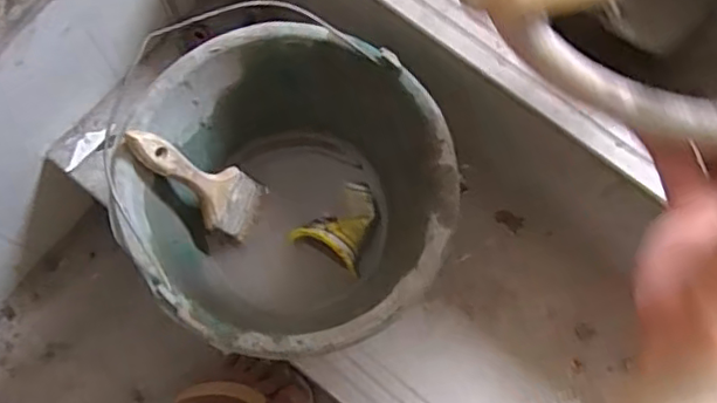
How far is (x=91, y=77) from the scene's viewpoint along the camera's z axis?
0.724 meters

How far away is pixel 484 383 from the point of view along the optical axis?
2.260 ft

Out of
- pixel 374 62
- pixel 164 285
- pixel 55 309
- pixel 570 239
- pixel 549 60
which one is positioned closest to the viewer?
pixel 549 60

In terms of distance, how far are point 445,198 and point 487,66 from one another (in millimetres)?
127

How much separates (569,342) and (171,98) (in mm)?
437

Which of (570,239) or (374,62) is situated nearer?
(374,62)

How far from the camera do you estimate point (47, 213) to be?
32.23 inches

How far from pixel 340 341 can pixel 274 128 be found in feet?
0.792

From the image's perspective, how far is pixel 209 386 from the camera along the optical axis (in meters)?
0.826

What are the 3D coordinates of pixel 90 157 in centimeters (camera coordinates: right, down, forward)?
(-28.8, -4.7, 75.8)

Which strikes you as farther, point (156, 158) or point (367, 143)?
point (367, 143)

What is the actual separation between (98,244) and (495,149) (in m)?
0.504

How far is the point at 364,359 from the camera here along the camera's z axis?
69.9 centimetres

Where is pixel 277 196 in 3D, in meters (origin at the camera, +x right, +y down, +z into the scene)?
(-0.082, -0.005, 0.717)

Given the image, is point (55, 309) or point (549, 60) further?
point (55, 309)

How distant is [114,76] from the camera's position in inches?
29.54

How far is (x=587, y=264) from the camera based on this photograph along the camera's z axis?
71.8 centimetres

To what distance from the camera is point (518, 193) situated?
752 mm

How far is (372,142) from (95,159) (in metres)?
0.312

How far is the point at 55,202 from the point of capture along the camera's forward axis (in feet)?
2.673

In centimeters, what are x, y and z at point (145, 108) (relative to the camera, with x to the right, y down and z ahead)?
(-17.5, -7.6, 57.8)

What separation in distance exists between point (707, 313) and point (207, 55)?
457 mm

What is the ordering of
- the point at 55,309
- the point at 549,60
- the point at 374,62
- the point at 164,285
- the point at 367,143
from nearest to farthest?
1. the point at 549,60
2. the point at 164,285
3. the point at 374,62
4. the point at 367,143
5. the point at 55,309
